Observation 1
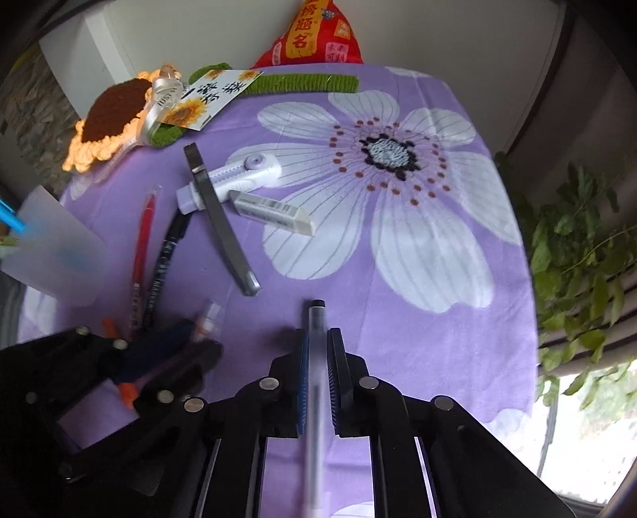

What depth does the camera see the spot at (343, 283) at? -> About 5.5 inches
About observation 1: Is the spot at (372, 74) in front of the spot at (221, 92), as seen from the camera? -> No
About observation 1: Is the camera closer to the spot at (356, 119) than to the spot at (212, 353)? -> No
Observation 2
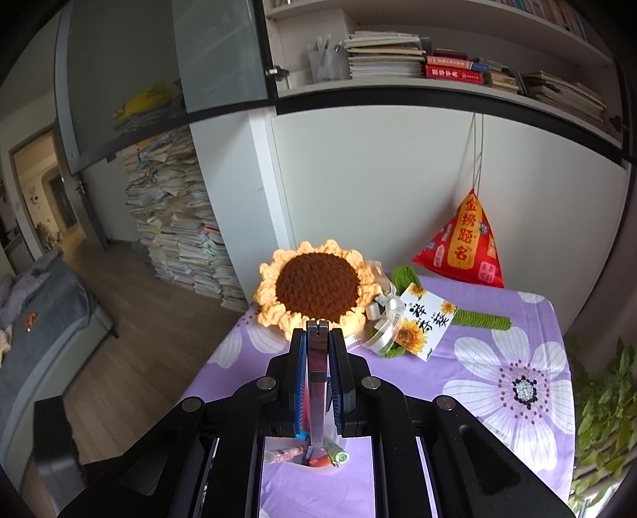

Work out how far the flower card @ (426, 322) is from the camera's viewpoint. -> About 12.8 inches
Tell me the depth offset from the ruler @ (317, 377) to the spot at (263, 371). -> About 8.3 inches
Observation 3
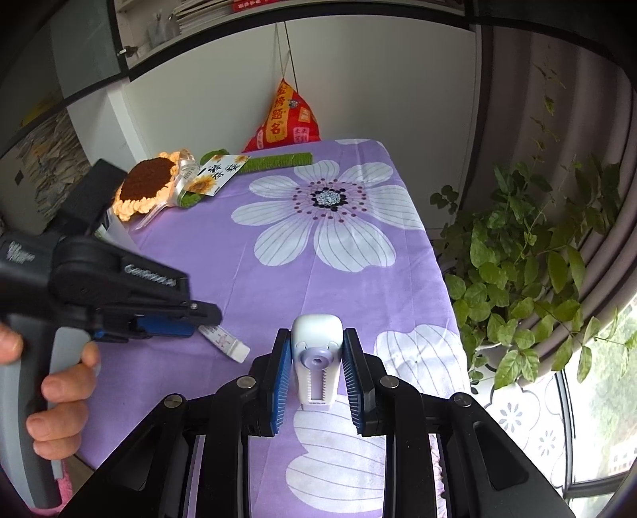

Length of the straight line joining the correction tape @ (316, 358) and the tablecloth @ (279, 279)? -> About 5.6 inches
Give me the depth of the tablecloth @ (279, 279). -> About 9.5 inches
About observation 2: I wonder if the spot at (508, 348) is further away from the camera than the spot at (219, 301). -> No
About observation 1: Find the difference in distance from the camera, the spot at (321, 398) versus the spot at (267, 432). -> About 1.9 inches
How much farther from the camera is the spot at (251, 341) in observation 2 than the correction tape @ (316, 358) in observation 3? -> 10.6 inches
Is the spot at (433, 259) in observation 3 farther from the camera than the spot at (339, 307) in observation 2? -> No
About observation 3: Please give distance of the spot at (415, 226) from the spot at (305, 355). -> About 8.6 inches
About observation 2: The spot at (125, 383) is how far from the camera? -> About 33.1 inches
